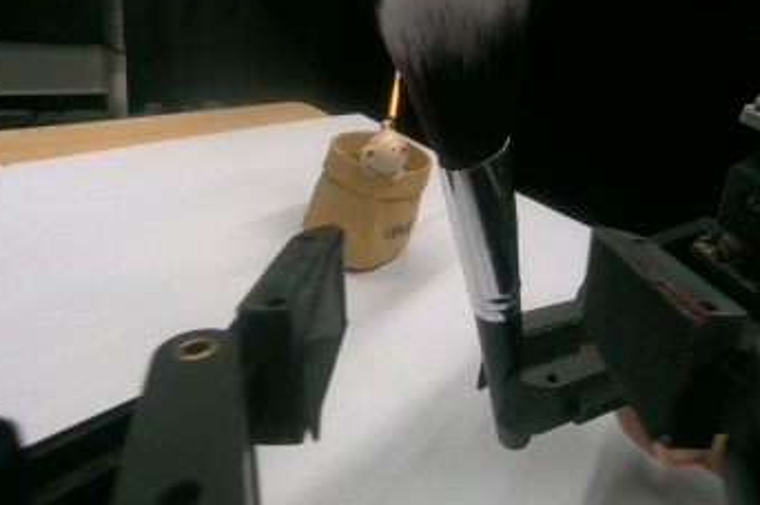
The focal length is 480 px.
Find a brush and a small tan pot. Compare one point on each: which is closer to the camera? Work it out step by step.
Brush: at (453, 14), depth ~ 6.8 cm
Small tan pot: at (364, 202), depth ~ 31.4 cm
Depths: 6.8 < 31.4
Answer: brush
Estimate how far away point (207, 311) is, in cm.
27.3
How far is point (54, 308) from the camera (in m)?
0.244
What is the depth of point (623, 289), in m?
0.086
